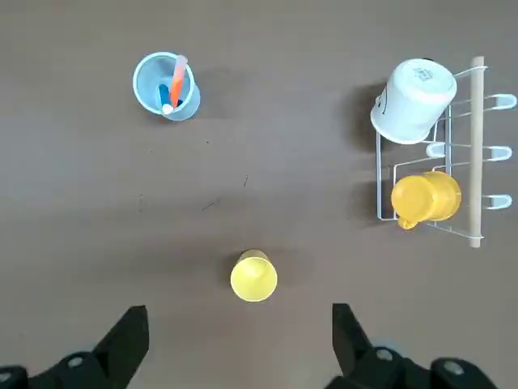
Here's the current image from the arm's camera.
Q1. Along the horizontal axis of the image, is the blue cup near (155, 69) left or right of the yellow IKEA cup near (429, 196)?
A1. left

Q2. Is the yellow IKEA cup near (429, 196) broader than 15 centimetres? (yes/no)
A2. no

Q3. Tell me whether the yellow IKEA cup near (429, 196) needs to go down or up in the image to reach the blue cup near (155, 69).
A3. up

